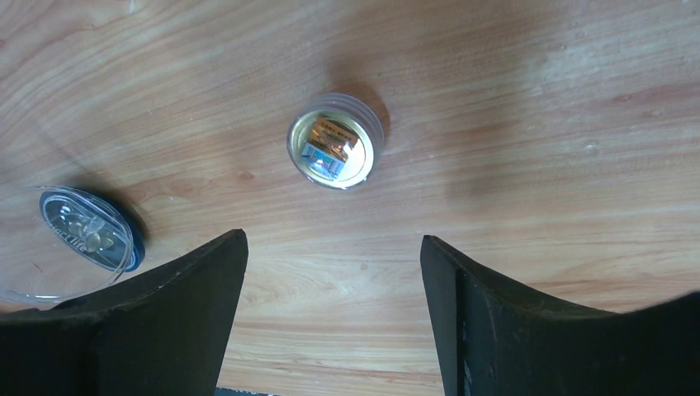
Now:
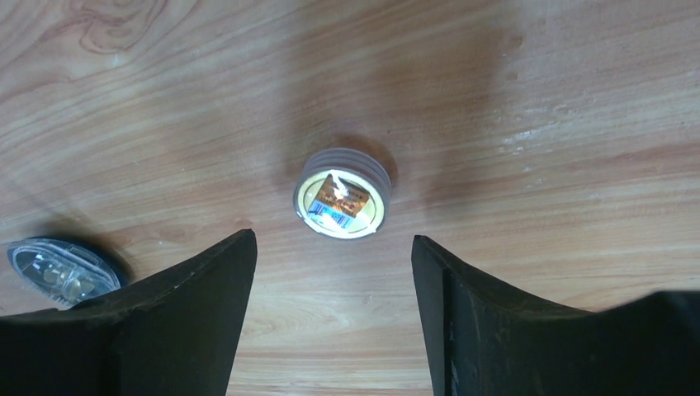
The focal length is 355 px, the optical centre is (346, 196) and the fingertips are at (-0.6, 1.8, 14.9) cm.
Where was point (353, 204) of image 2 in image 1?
[342, 147]
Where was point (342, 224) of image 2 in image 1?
[334, 170]
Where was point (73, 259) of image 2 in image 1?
[94, 209]
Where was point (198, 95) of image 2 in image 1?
[204, 39]
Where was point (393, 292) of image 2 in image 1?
[390, 257]
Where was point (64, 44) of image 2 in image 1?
out of view
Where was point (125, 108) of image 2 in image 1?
[140, 55]
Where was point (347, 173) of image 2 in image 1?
[338, 113]
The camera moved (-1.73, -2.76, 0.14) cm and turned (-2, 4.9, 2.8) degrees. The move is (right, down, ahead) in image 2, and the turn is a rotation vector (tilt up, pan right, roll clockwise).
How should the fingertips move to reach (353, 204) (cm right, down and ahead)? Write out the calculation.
In image 1: (342, 147)
Lens distortion: small
Without the rotation = (342, 147) rotated by (2, -4.9, -2.8) degrees = (309, 135)
Parallax in y = 135 − 204 = -69 px
Pixels from centre = 135 − 196 = -61 px
Depth = (focal length × move down − pixels from centre × move ahead) / parallax = (355 × (-2.76) − (-61) × 0.14) / (-69) = (-979.8 − (-8.54)) / (-69) = -971.26 / (-69) = 14.1 cm
Right of the camera = (x − centre x) × depth / focal length = (353 − 346) × 14.1 / 355 = 0.3 cm
Down from the camera = (y − centre y) × depth / focal length = (204 − 196) × 14.1 / 355 = 0.3 cm
Offset = (right, down, depth) − fingertips = (0.3, 0.3, 14.1) − (-0.6, 1.8, 14.9) = (0.9, -1.5, -0.8) cm
Between the fingers? maybe
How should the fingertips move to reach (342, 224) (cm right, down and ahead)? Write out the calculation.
In image 1: (334, 170)
Lens distortion: small
Without the rotation = (334, 170) rotated by (2, -4.9, -2.8) degrees = (302, 159)
Parallax in y = 159 − 224 = -65 px
Pixels from centre = 159 − 196 = -37 px
Depth = (focal length × move down − pixels from centre × move ahead) / parallax = (355 × (-2.76) − (-37) × 0.14) / (-65) = (-979.8 − (-5.18)) / (-65) = -974.62 / (-65) = 15.0 cm
Right of the camera = (x − centre x) × depth / focal length = (342 − 346) × 15.0 / 355 = -0.2 cm
Down from the camera = (y − centre y) × depth / focal length = (224 − 196) × 15.0 / 355 = 1.2 cm
Offset = (right, down, depth) − fingertips = (-0.2, 1.2, 15.0) − (-0.6, 1.8, 14.9) = (0.4, -0.6, 0.1) cm
Between the fingers? yes
